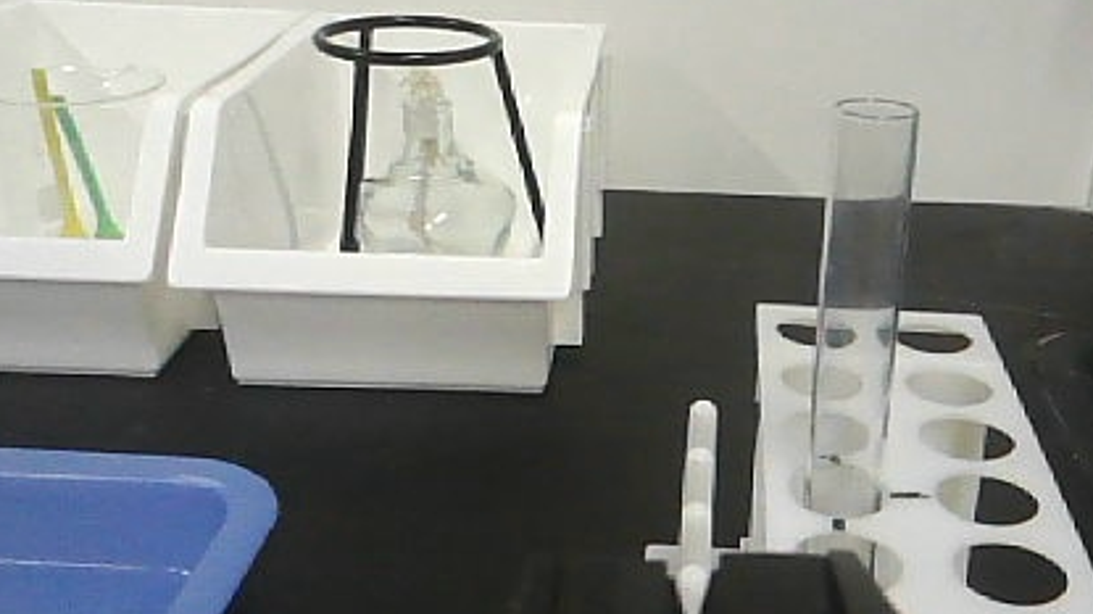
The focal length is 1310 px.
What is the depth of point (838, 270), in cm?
28.8
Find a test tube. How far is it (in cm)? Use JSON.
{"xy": [875, 130], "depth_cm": 26.6}
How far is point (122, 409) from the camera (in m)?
0.518
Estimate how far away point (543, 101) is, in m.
0.690
